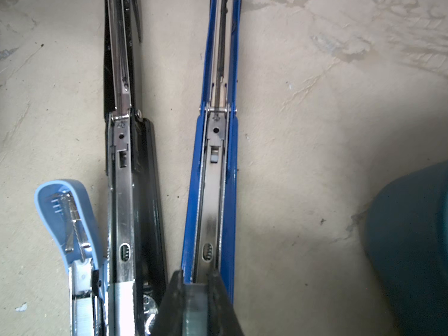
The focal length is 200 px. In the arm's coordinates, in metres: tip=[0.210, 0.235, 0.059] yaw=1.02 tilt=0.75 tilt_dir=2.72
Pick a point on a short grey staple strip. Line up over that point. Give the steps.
Short grey staple strip: at (195, 317)
Spot straight below the gripper: (193, 285)
Error right in the picture ≈ 0.002 m
Error up in the picture ≈ -0.009 m
Picture right, in the arm's axes = (cos(yaw), sin(yaw)) = (cos(1.02), sin(1.02)) = (0.523, 0.852)
Picture up, in the arm's axes = (-sin(yaw), cos(yaw)) = (-0.852, 0.523)
Move = error right × picture right + error up × picture up = 0.002 × (0.523, 0.852) + (-0.009) × (-0.852, 0.523) = (0.009, -0.003) m
New position = tip + move = (0.210, 0.235) + (0.009, -0.003) = (0.219, 0.232) m
Length of the move = √(0.009² + (-0.003)²) = 0.009 m
Already lined up (within 0.02 m)? 0.009 < 0.02, so yes
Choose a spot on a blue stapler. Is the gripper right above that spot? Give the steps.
Blue stapler: at (231, 179)
Spot straight below the gripper: (193, 285)
Error right in the picture ≈ 0.022 m
Error up in the picture ≈ 0.052 m
Picture right, in the arm's axes = (cos(yaw), sin(yaw)) = (cos(1.02), sin(1.02)) = (0.523, 0.852)
Picture up, in the arm's axes = (-sin(yaw), cos(yaw)) = (-0.852, 0.523)
Move = error right × picture right + error up × picture up = 0.022 × (0.523, 0.852) + 0.052 × (-0.852, 0.523) = (-0.033, 0.046) m
New position = tip + move = (0.210, 0.235) + (-0.033, 0.046) = (0.177, 0.281) m
Length of the move = √((-0.033)² + 0.046²) = 0.057 m
Lined up (within 0.02 m)? 0.057 ≥ 0.02, so no
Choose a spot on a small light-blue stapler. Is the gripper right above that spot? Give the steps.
Small light-blue stapler: at (67, 210)
Spot straight below the gripper: (193, 285)
Error right in the picture ≈ -0.087 m
Error up in the picture ≈ 0.035 m
Picture right, in the arm's axes = (cos(yaw), sin(yaw)) = (cos(1.02), sin(1.02)) = (0.523, 0.852)
Picture up, in the arm's axes = (-sin(yaw), cos(yaw)) = (-0.852, 0.523)
Move = error right × picture right + error up × picture up = -0.087 × (0.523, 0.852) + 0.035 × (-0.852, 0.523) = (-0.075, -0.056) m
New position = tip + move = (0.210, 0.235) + (-0.075, -0.056) = (0.135, 0.179) m
Length of the move = √((-0.075)² + (-0.056)²) = 0.094 m
Lined up (within 0.02 m)? 0.094 ≥ 0.02, so no
